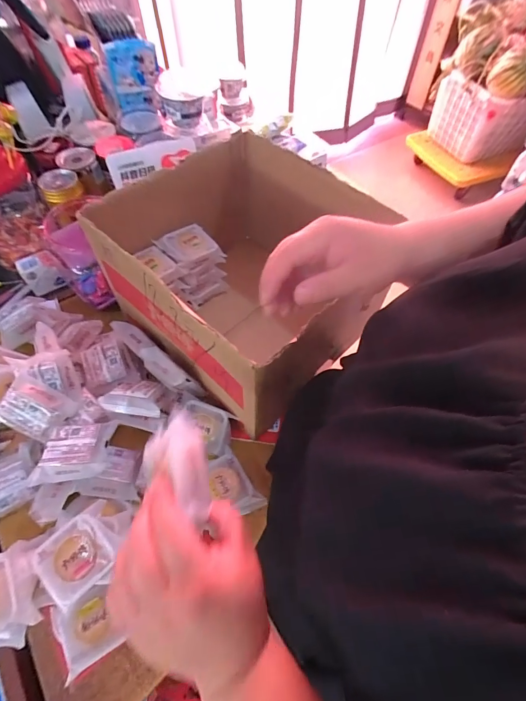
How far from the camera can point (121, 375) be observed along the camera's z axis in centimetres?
52.9

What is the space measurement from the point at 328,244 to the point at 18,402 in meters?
0.411

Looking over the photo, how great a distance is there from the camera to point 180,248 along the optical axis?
571 mm

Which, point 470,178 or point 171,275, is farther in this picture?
point 470,178

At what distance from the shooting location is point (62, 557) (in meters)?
0.381

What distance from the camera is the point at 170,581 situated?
230 mm

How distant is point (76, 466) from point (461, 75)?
2.812 metres

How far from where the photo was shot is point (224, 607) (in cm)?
23.2

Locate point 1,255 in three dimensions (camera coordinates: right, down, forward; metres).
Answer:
(-0.470, -0.170, 0.662)

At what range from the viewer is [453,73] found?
2182 millimetres

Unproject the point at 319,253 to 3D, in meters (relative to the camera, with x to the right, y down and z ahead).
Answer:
(0.047, -0.080, 0.298)

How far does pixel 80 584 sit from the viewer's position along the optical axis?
1.220ft

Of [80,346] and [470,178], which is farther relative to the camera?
[470,178]

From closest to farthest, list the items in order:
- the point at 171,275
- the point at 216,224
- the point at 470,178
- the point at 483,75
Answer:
the point at 171,275 → the point at 216,224 → the point at 483,75 → the point at 470,178

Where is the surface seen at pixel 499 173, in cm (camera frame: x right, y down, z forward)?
(152.9, -114.3, 228.1)

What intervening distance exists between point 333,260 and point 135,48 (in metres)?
0.615

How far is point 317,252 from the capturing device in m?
0.298

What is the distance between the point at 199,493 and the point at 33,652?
0.338 meters

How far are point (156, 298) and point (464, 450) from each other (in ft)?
1.270

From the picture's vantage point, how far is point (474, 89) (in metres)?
2.049

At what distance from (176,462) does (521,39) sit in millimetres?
2746

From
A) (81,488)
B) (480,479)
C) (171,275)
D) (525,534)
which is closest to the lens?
(525,534)
